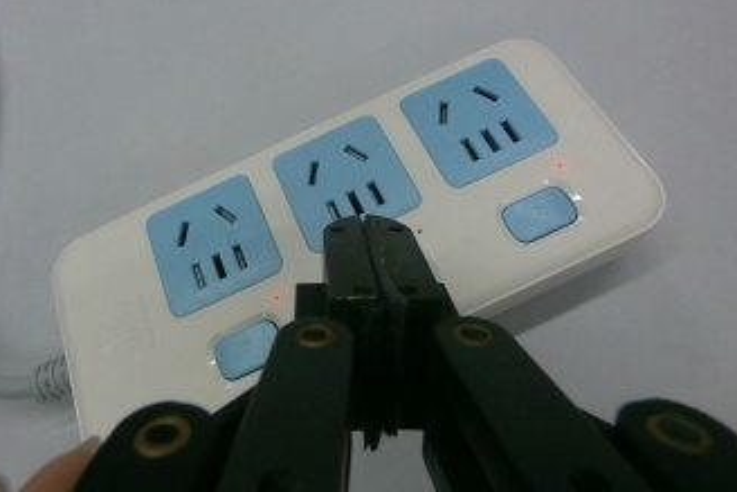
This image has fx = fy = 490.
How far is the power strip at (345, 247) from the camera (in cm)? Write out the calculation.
Actual size: about 16.5 cm
Edges: (70, 374), (613, 124)
Size in the image = sqrt((613 - 70)^2 + (374 - 124)^2) = 598 px
Distance from the camera = focal length * actual size / size in the image = 490 * 16.5 / 598 = 13.5 cm
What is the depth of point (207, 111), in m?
0.197
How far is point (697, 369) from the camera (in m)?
0.134
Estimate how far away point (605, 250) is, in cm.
12.3
